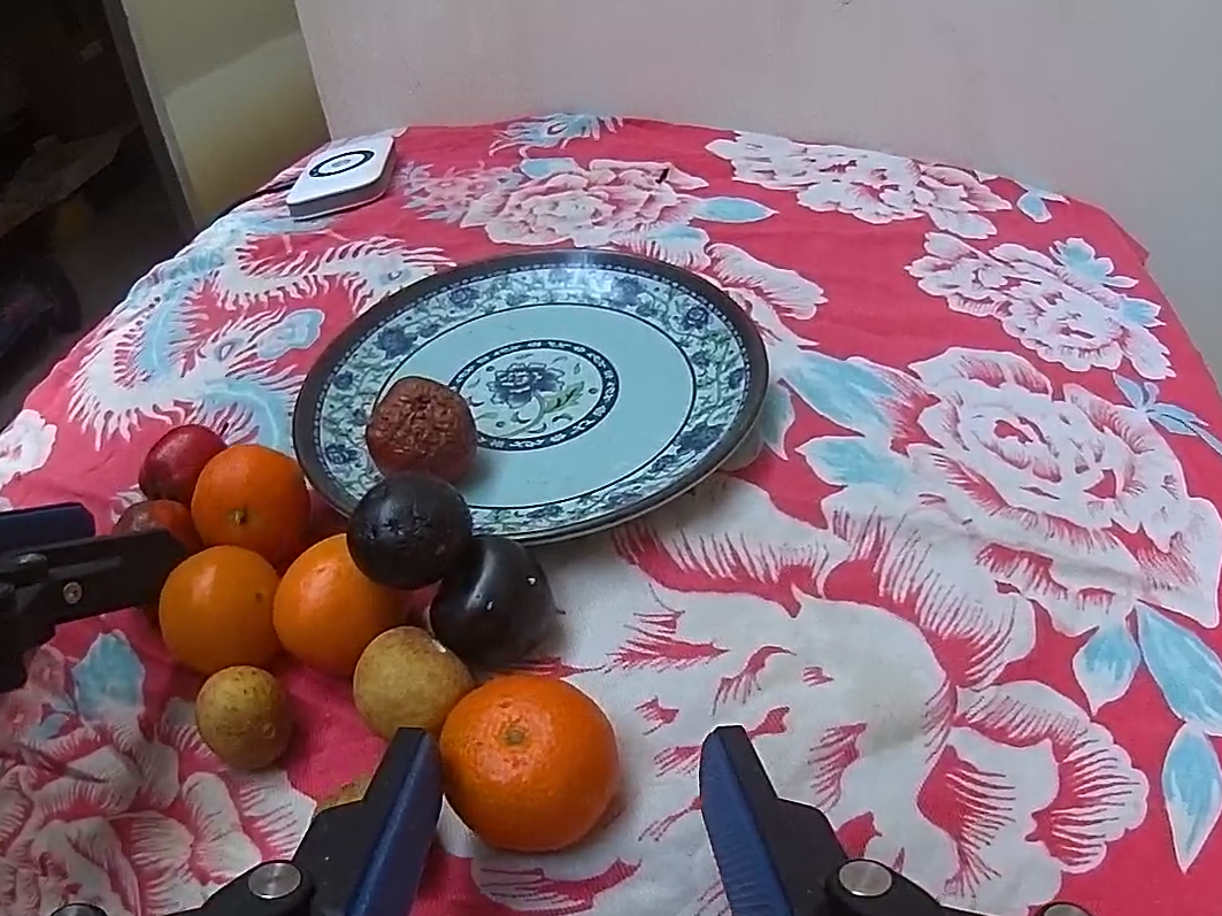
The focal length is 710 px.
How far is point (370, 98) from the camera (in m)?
0.419
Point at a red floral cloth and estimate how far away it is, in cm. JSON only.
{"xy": [990, 586], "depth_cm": 16.2}
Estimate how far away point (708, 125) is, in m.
0.381
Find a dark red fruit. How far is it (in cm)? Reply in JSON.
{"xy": [167, 478], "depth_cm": 18.6}
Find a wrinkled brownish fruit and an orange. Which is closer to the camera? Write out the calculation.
Wrinkled brownish fruit: pixel (422, 425), depth ~ 18.0 cm
Orange: pixel (524, 747), depth ~ 12.1 cm
Comparison: 12.1 < 18.0
Answer: orange
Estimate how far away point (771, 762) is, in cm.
14.0
